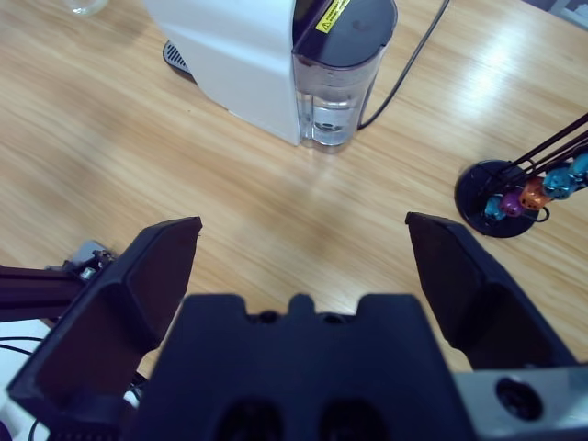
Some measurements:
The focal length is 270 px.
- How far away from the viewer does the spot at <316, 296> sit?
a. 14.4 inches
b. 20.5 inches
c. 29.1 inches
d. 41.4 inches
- a
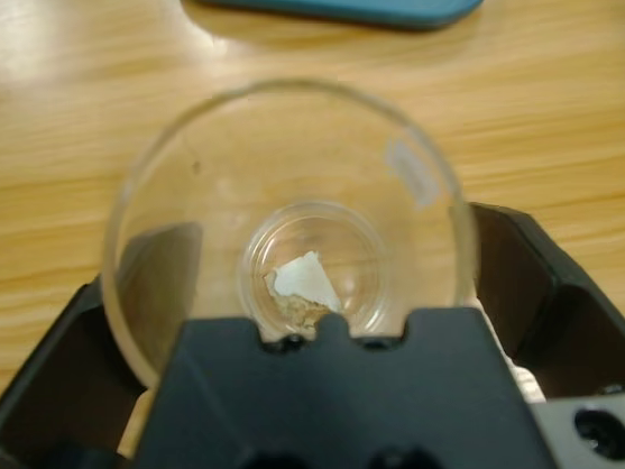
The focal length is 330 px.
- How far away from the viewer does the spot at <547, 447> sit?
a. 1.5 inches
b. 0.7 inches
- a
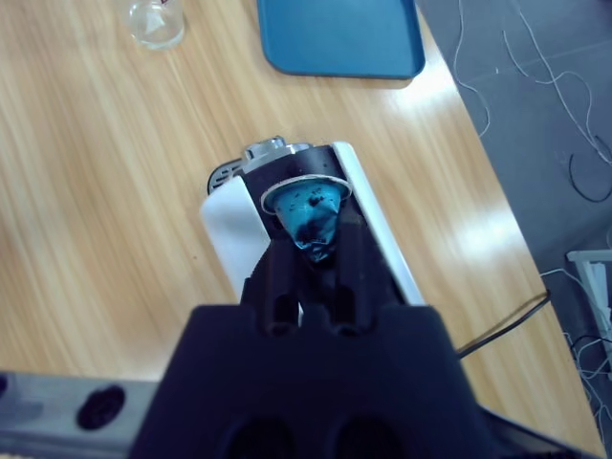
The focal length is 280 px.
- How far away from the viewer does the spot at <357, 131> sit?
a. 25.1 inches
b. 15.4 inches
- b
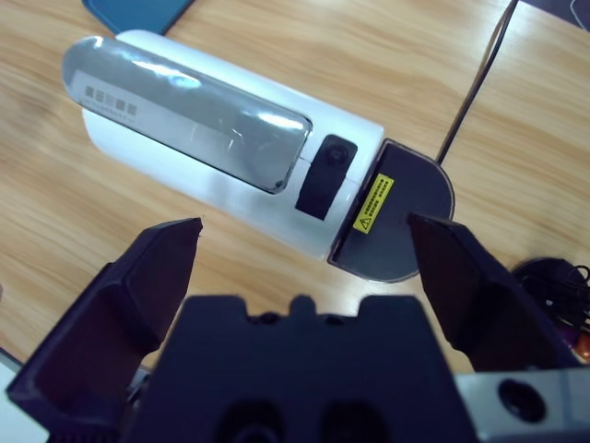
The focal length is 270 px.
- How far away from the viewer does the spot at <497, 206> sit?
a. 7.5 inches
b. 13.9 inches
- b
